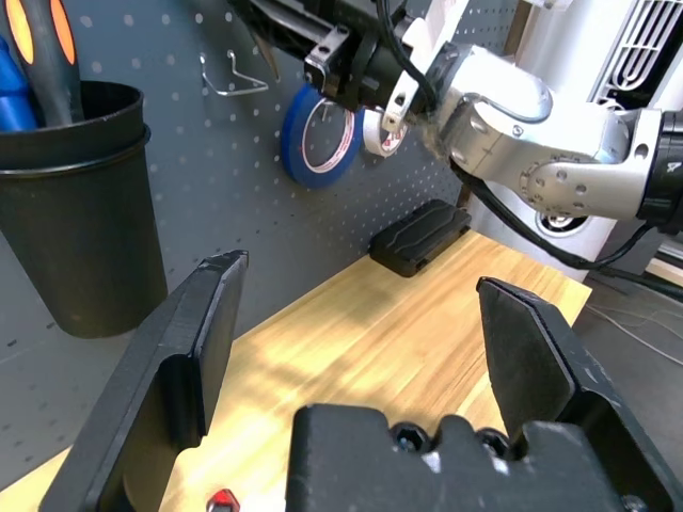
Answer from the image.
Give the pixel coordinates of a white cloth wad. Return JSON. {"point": null}
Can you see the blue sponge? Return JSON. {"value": false}
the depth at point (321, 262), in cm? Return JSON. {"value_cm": 55.3}
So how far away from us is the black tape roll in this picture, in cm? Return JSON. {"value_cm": null}
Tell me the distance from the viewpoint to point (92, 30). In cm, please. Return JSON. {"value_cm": 23.9}
